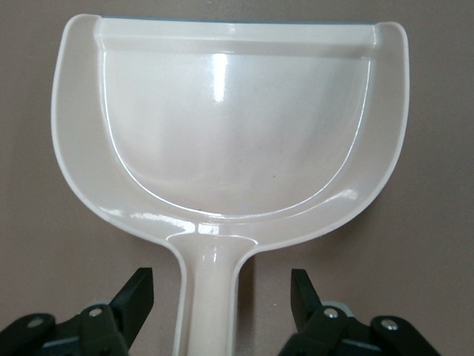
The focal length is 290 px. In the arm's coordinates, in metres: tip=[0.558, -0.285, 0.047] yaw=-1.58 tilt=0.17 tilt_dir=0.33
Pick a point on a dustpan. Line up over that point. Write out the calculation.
Dustpan: at (226, 142)
Going straight down, the gripper lands at: (221, 289)
Offset right in the picture: about 0.000 m
Offset up in the picture: about 0.095 m
Picture right, in the arm's axes = (cos(yaw), sin(yaw)) = (cos(-1.58), sin(-1.58)) = (-0.009, -1.000)
Picture up, in the arm's axes = (-sin(yaw), cos(yaw)) = (1.000, -0.009)
Move = offset right * picture right + offset up * picture up = 0.000 * (-0.009, -1.000) + 0.095 * (1.000, -0.009) = (0.095, -0.001) m
Target = tip + move = (0.558, -0.285) + (0.095, -0.001) = (0.653, -0.286) m
Distance to move = sqrt(0.095^2 + (-0.001)^2) = 0.095 m
Lined up before the move (within 0.02 m)? 0.095 >= 0.02, so no
